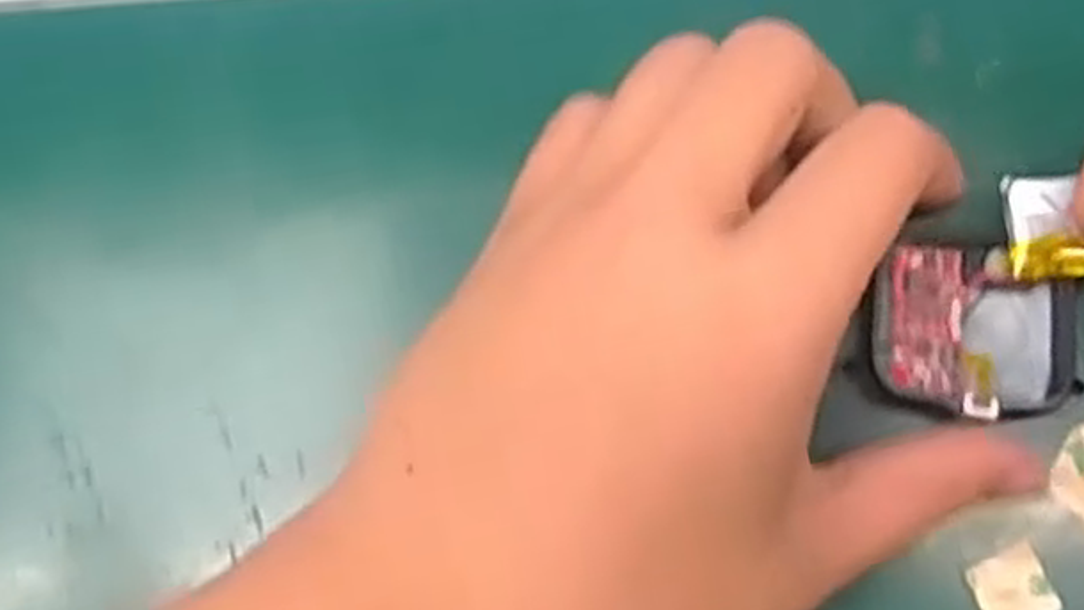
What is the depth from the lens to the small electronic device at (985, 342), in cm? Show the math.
Edges: (864, 330), (1076, 330)
Actual size parallel to the image plane ≈ 4.5 cm
Size in pixels = 1076 - 864 = 212 px
Focal length ≈ 1310 px
Depth = focal length * actual size / size in pixels = 1310 * 4.5 / 212 = 27.8 cm
